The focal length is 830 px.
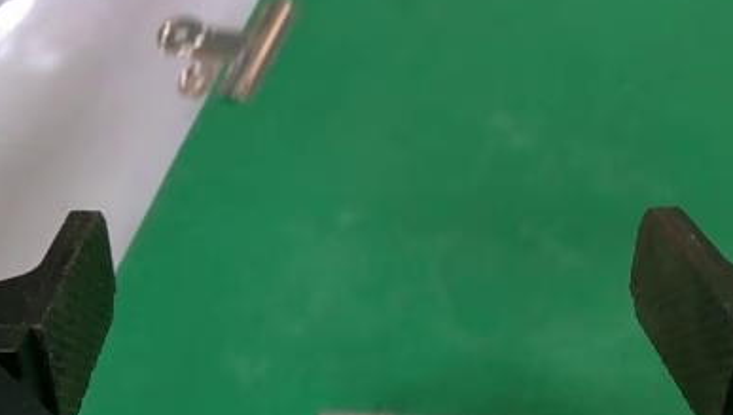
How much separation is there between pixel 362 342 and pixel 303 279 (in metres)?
0.037

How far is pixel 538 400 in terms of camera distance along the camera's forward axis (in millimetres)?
284

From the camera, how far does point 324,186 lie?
1.167ft

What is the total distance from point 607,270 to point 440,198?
2.83 inches

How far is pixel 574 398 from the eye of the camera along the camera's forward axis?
0.928 feet

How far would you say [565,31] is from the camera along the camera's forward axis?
0.397m

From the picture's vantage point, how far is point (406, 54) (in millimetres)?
401

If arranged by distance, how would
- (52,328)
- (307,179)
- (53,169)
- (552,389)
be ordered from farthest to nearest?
(53,169) → (307,179) → (552,389) → (52,328)

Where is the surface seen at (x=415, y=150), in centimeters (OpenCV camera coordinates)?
(2.1, -2.5, 36.2)

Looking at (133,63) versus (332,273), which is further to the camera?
(133,63)

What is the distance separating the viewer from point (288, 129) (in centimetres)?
38.0

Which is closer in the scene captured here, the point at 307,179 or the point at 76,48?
the point at 307,179

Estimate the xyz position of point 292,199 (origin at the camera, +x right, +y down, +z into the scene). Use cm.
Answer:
(-3.2, -0.3, 35.4)

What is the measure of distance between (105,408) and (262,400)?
0.200 feet

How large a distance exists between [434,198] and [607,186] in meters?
0.069

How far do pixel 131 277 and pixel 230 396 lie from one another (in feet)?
0.243

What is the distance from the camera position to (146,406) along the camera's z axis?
0.303m

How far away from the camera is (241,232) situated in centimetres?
34.7

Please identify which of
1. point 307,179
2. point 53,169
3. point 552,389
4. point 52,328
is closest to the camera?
point 52,328

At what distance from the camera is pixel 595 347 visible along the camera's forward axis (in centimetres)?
29.4

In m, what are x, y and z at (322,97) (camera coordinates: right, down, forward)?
(-0.021, -0.052, 0.391)

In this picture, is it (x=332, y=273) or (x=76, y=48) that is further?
(x=76, y=48)

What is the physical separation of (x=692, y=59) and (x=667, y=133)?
0.048 metres
